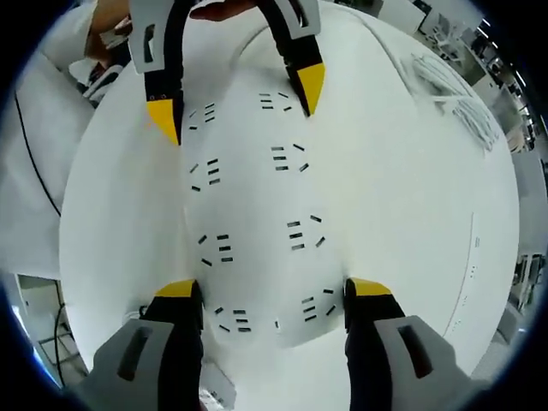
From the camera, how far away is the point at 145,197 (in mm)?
128

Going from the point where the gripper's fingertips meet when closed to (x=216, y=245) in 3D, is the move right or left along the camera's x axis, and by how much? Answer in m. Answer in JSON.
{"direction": "left", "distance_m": 0.044}

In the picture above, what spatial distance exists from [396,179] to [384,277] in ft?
0.280

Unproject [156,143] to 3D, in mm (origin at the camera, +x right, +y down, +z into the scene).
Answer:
(-109, -58, 135)

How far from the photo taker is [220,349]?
11.1cm

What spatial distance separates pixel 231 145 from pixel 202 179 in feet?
0.089

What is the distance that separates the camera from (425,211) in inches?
5.03

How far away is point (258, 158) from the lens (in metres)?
0.101

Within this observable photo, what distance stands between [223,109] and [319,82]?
0.071 m

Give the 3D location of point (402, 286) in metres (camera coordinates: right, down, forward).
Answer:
(0.115, 0.072, 0.119)

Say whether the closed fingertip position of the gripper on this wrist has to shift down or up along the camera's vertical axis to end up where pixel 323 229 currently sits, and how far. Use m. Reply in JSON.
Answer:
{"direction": "up", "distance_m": 0.042}

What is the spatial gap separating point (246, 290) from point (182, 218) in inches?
2.90

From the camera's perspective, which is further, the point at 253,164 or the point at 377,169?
the point at 377,169

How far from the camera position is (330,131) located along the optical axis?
0.136 m

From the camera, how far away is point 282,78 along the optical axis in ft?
0.386

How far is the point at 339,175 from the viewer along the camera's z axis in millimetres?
131

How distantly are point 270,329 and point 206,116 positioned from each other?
0.473ft

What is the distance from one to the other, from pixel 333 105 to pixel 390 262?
146 mm

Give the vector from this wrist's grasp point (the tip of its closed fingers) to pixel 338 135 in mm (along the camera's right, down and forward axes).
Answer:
(43, -114, 8)

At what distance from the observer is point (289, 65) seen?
0.318 ft

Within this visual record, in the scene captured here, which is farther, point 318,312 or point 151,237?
point 151,237

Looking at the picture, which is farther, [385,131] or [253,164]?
[385,131]

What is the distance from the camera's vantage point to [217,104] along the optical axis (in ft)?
0.358

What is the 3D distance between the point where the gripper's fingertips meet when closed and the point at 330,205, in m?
0.063

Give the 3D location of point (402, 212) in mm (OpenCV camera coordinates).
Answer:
(112, 6, 128)
